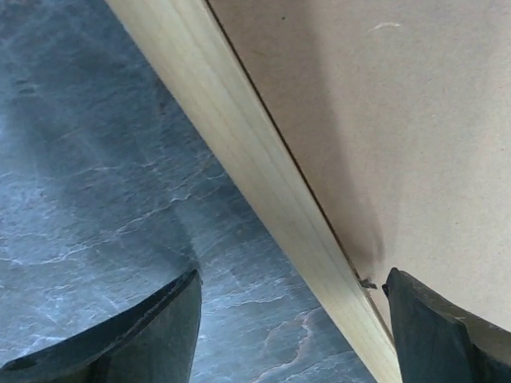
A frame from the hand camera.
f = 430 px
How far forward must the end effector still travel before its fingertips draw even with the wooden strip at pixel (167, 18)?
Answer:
Looks like 6 millimeters.
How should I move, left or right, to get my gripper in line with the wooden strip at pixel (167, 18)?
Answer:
Going by the photo, left.
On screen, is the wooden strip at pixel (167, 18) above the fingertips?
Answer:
Yes.
